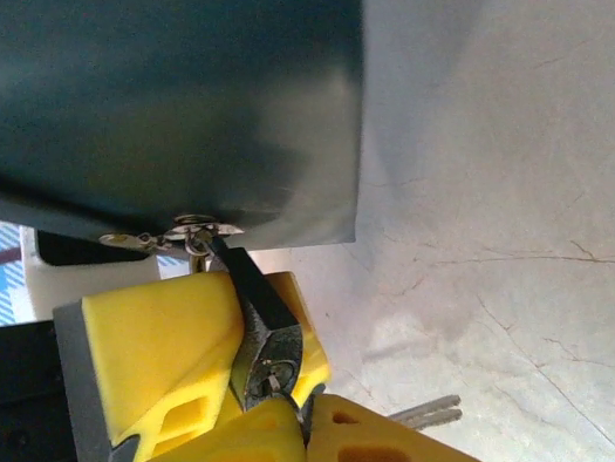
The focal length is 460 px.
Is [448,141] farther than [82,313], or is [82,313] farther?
[448,141]

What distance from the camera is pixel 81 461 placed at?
11.2cm

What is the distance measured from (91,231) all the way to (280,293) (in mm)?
53

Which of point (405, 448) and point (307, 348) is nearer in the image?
point (405, 448)

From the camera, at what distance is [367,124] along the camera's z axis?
212 millimetres

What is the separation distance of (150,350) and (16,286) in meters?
0.624

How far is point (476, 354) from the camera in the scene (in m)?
0.164

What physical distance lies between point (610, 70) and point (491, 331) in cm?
8.5

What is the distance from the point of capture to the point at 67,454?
13.1cm

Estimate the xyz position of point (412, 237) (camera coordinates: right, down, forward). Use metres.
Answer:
(0.043, 0.003, 0.191)

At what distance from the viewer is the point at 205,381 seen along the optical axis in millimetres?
95

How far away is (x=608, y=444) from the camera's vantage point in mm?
121

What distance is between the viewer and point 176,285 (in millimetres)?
99

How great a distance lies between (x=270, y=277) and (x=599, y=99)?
92mm

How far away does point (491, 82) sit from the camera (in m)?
0.144

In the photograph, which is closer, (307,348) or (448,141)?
(307,348)

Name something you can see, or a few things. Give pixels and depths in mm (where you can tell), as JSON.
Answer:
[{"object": "padlock", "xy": [262, 331], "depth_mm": 90}, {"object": "key", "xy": [426, 409]}, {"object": "tin", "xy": [141, 83]}]

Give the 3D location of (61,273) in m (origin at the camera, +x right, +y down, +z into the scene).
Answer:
(-0.085, 0.015, 0.155)
